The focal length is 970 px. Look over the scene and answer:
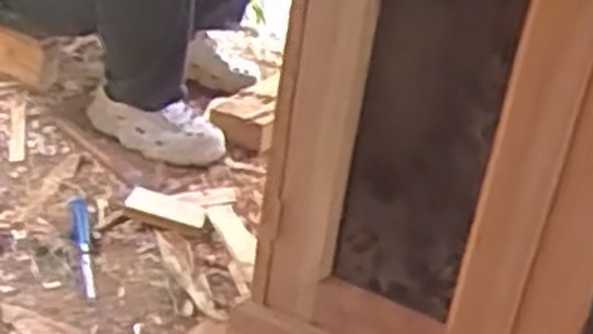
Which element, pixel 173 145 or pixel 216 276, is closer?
pixel 216 276

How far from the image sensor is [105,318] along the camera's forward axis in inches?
50.04

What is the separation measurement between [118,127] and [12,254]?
1.232 feet

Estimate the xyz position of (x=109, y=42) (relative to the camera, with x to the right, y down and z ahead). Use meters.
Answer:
(-0.310, -0.206, 1.605)

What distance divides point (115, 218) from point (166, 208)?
96mm

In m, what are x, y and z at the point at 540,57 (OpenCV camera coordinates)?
(0.225, -0.101, 0.889)

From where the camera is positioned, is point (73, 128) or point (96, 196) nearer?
point (96, 196)

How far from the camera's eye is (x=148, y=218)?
4.806 feet

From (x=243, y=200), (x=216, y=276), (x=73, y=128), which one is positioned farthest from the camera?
(x=73, y=128)

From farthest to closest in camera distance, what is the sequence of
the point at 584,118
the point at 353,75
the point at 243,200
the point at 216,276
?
the point at 243,200 > the point at 216,276 > the point at 353,75 > the point at 584,118

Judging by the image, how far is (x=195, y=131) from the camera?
1661 millimetres

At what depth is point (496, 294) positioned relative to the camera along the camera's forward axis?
997mm

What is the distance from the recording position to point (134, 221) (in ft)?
4.792

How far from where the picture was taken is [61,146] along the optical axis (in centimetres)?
164.0

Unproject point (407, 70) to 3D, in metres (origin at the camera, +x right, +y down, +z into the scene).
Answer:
(0.113, -0.098, 0.979)

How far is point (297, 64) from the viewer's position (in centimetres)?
104.0

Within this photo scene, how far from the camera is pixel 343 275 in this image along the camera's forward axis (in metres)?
1.080

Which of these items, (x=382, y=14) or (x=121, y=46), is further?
(x=121, y=46)

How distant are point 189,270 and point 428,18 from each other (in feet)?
2.050

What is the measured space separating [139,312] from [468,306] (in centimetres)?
46.5

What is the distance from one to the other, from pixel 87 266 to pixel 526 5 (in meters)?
0.756

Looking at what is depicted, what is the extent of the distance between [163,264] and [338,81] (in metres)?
0.490

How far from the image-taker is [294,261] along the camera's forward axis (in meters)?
1.112
